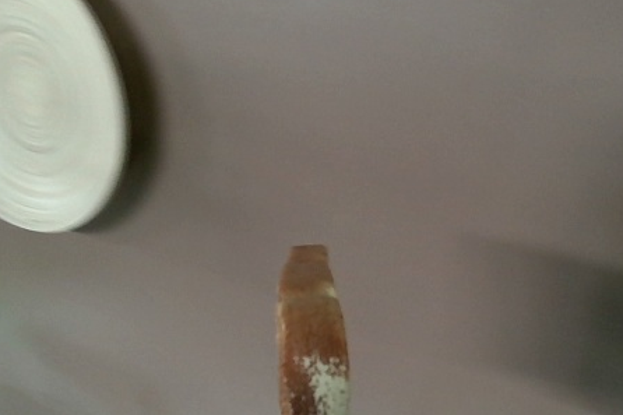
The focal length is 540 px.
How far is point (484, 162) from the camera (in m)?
0.45
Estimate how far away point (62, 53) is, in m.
0.53
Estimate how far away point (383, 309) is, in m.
0.54
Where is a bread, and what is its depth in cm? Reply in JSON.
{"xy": [312, 344], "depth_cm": 14.9}
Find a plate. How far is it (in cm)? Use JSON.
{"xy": [11, 78], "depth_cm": 57.5}
